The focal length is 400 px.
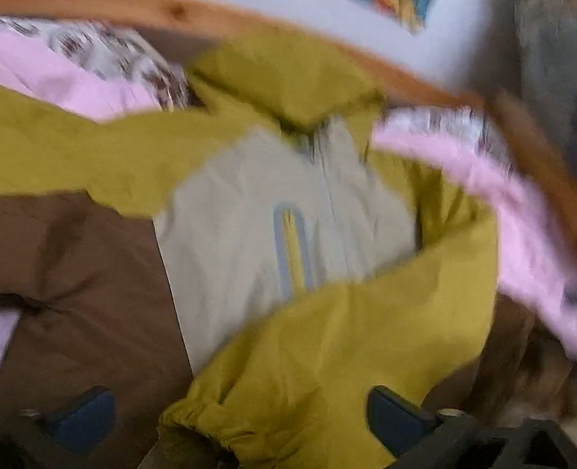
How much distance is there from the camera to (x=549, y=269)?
530mm

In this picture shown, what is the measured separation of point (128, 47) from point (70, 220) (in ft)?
1.223

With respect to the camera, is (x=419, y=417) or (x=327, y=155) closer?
(x=419, y=417)

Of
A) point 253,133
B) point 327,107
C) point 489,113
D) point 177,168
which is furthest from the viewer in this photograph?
point 489,113

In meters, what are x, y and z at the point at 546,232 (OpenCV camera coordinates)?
(0.433, -0.018, 0.573)

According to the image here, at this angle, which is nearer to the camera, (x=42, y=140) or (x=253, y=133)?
(x=42, y=140)

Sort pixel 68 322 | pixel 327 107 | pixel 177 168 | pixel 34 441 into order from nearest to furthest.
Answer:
pixel 34 441
pixel 68 322
pixel 177 168
pixel 327 107

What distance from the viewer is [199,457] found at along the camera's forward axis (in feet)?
0.627

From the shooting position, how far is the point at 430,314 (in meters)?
0.361

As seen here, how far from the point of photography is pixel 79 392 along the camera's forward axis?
208 millimetres

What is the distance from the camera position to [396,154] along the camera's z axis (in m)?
0.557

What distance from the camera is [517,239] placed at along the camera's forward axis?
550 mm

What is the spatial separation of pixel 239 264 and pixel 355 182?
0.225 m

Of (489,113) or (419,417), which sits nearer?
(419,417)

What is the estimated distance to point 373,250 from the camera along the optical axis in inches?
17.13

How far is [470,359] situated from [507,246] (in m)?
0.258

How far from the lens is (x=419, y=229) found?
49.8 cm

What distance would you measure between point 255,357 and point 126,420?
90 millimetres

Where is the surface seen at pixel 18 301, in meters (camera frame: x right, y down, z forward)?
(-0.187, 0.042, 0.231)

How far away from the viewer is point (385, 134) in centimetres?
60.7

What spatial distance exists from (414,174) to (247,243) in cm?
29.7

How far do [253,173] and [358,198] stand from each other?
5.38 inches

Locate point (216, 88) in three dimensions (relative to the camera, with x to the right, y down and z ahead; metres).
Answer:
(-0.098, -0.212, 0.543)
